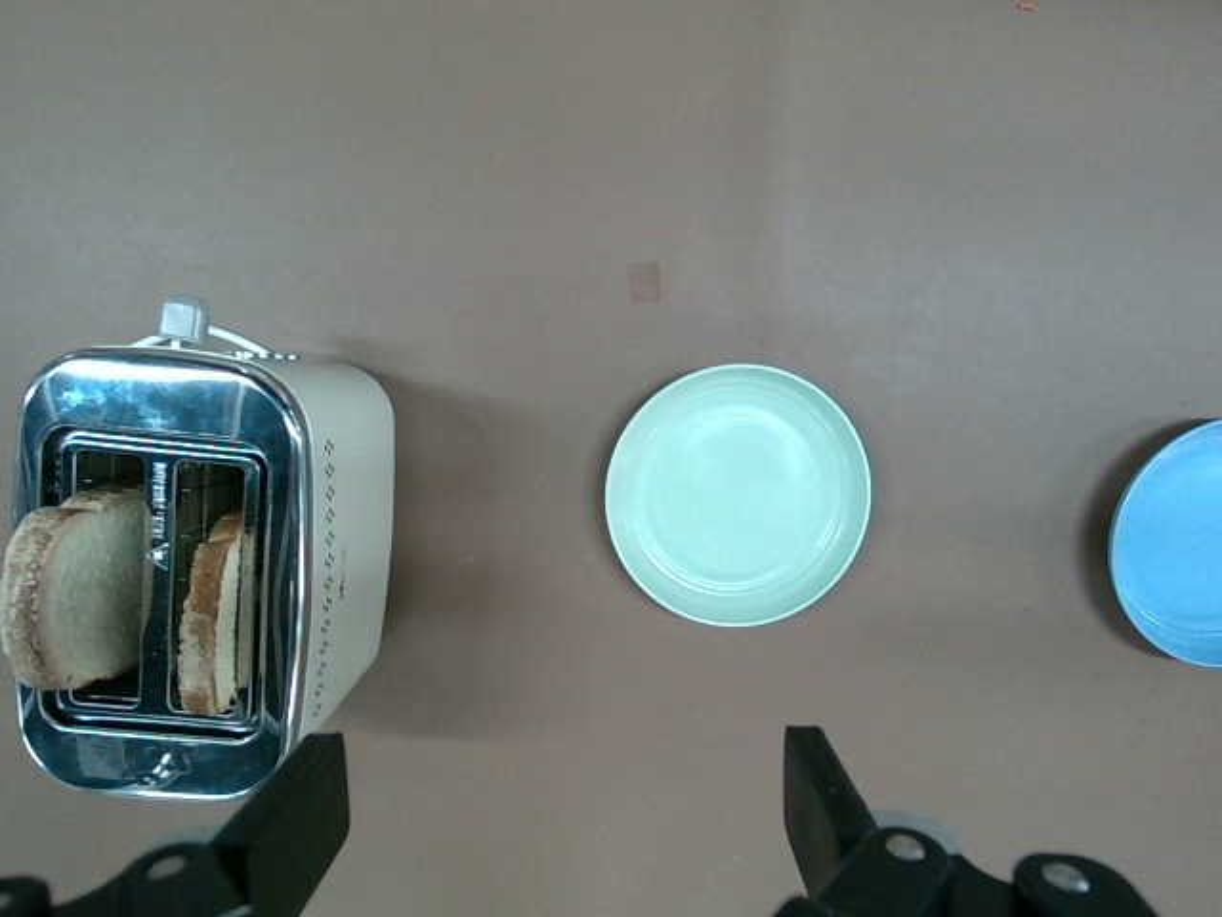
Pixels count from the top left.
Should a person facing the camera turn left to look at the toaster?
No
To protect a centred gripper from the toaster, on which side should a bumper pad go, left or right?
Left
